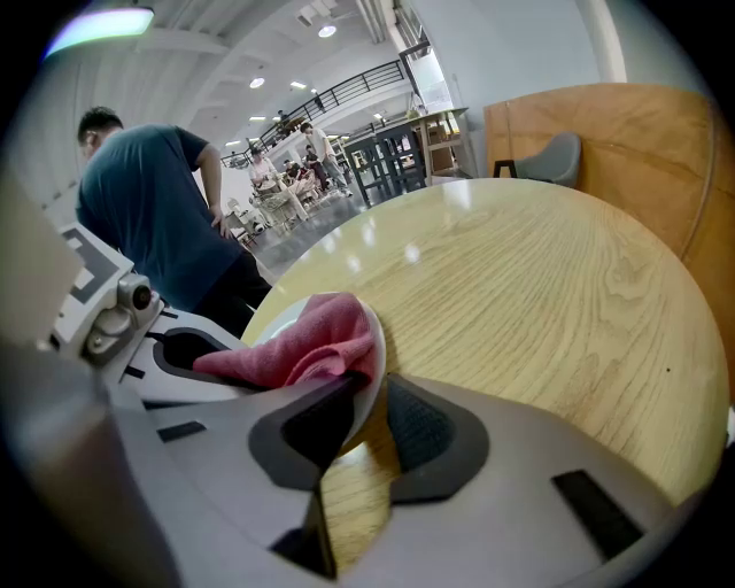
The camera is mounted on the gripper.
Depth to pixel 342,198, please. 3.319 metres
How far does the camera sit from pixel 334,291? 0.203 metres
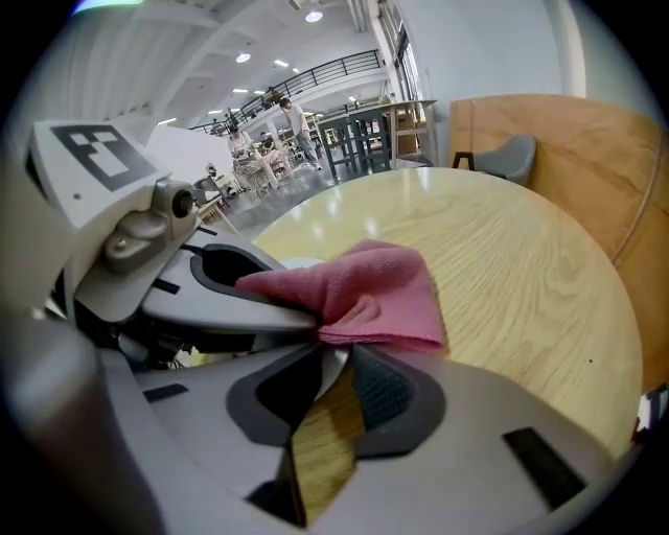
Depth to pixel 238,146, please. 2.730 metres
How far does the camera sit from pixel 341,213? 0.254 metres
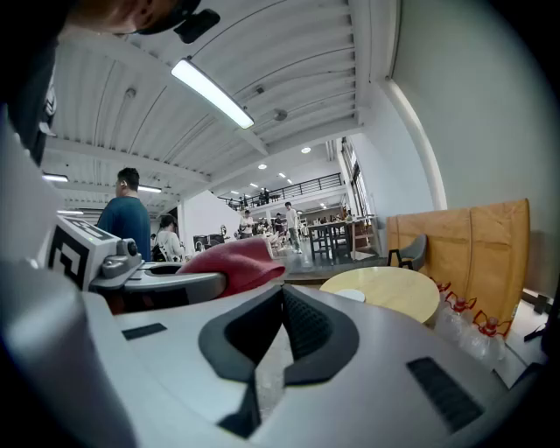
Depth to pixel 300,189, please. 5.008 metres
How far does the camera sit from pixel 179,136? 1.767 metres
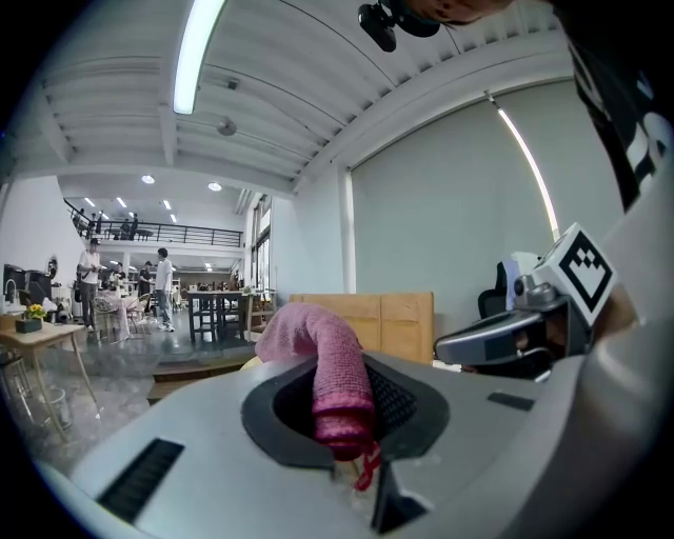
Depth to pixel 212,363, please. 1.442 metres
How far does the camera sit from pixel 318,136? 1.688 metres
